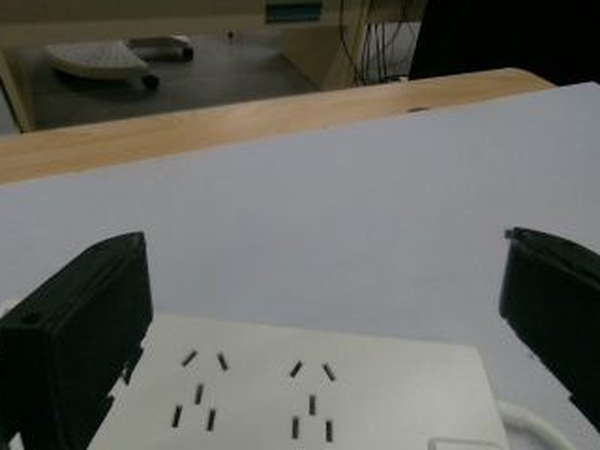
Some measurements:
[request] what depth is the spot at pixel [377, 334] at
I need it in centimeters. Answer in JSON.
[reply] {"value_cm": 21.4}
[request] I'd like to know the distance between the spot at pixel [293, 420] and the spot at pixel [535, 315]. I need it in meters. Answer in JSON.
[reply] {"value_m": 0.100}
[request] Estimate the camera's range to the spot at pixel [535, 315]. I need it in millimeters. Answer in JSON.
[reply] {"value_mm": 85}
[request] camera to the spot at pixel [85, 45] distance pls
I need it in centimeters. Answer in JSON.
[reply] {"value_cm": 162.5}
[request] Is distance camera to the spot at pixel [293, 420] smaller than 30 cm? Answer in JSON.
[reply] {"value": true}
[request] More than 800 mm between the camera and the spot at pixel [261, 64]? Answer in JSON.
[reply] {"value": true}
